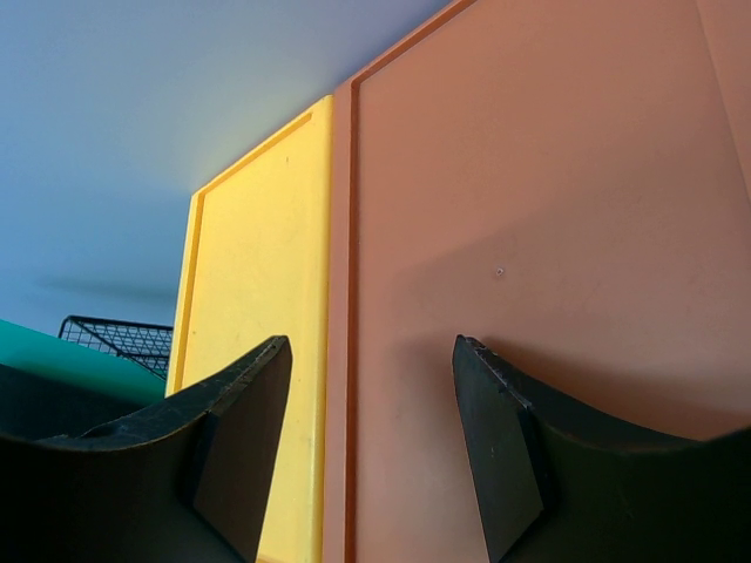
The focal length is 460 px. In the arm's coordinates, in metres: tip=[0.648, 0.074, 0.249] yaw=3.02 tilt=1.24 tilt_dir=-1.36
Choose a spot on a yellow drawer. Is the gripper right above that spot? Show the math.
Yellow drawer: pixel (254, 282)
Where the gripper would land: (440, 352)
Gap right in the picture ~ -0.129 m
Gap up in the picture ~ 0.050 m
Picture right, in the arm's axes = (cos(yaw), sin(yaw)) = (cos(3.02), sin(3.02)) = (-0.993, 0.121)
Picture up, in the arm's axes = (-sin(yaw), cos(yaw)) = (-0.121, -0.993)
Move = gap right * picture right + gap up * picture up = -0.129 * (-0.993, 0.121) + 0.050 * (-0.121, -0.993) = (0.122, -0.065) m
Goal = tip + move = (0.648, 0.074) + (0.122, -0.065) = (0.770, 0.009) m
Distance to move = sqrt(0.122**2 + (-0.065)**2) = 0.138 m
Lined up (within 0.02 m)? 0.138 >= 0.02, so no
